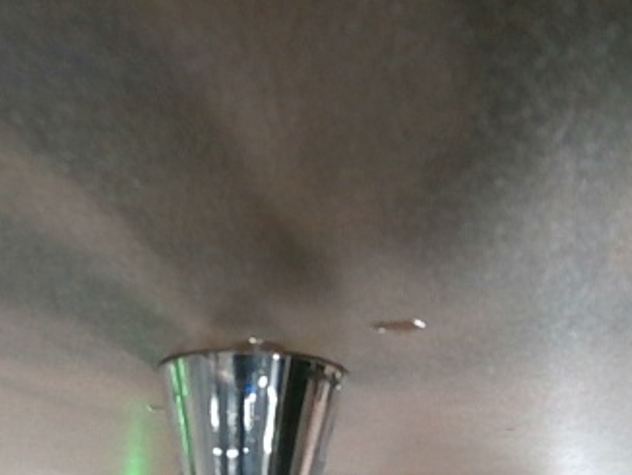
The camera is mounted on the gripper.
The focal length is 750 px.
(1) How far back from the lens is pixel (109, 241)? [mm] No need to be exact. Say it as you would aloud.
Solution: Ninety-four millimetres.
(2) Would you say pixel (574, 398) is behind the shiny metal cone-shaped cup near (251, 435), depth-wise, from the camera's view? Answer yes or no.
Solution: Yes.
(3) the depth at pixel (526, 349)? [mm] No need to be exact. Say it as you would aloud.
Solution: One hundred forty-one millimetres.
